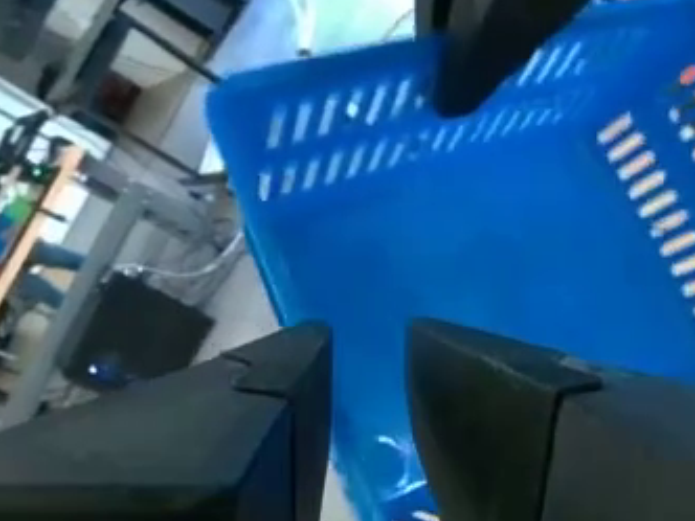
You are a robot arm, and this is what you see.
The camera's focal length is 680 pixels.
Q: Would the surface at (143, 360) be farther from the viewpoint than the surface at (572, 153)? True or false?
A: True
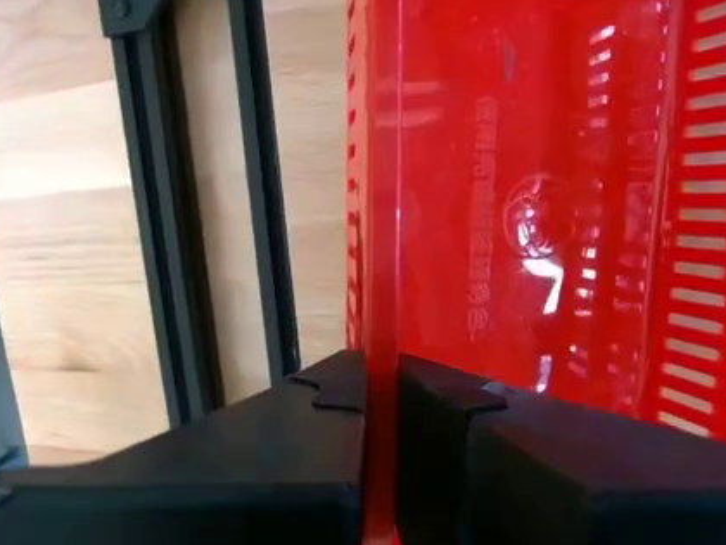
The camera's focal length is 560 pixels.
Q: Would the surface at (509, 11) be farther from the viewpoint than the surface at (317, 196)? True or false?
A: False
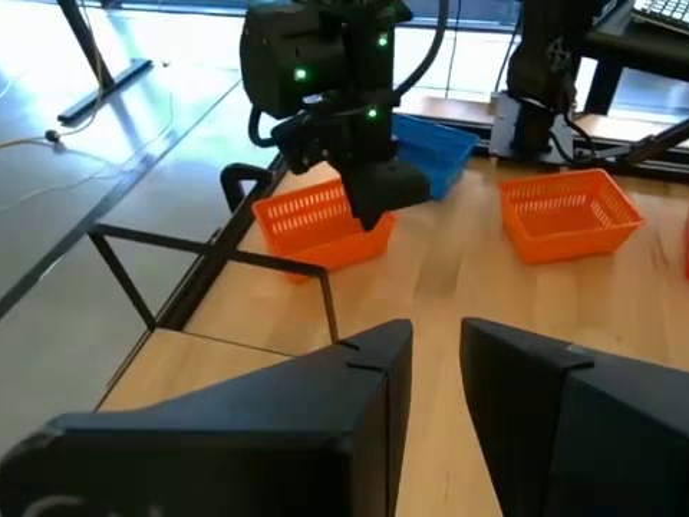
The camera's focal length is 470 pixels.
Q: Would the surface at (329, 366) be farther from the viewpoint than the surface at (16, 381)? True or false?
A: False
